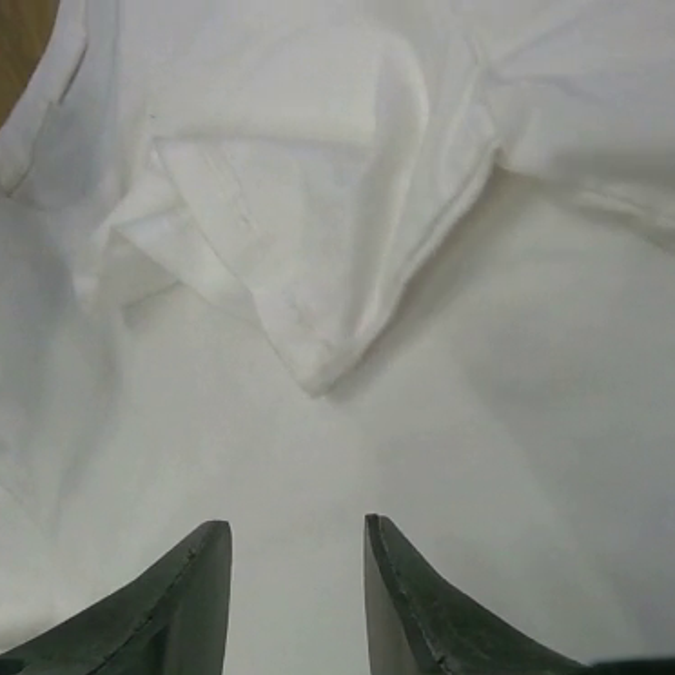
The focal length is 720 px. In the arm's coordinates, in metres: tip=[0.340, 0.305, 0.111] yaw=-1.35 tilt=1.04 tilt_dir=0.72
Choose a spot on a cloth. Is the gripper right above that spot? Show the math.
Cloth: at (218, 182)
Where the gripper would land: (473, 501)
Error right in the picture ~ -0.078 m
Error up in the picture ~ 0.104 m
Picture right, in the arm's axes = (cos(yaw), sin(yaw)) = (cos(-1.35), sin(-1.35)) = (0.219, -0.976)
Picture up, in the arm's axes = (-sin(yaw), cos(yaw)) = (0.976, 0.219)
Move = error right * picture right + error up * picture up = -0.078 * (0.219, -0.976) + 0.104 * (0.976, 0.219) = (0.084, 0.099) m
Goal = tip + move = (0.340, 0.305) + (0.084, 0.099) = (0.424, 0.404) m
Distance to move = sqrt(0.084**2 + 0.099**2) = 0.130 m
Lined up (within 0.02 m)? 0.130 >= 0.02, so no
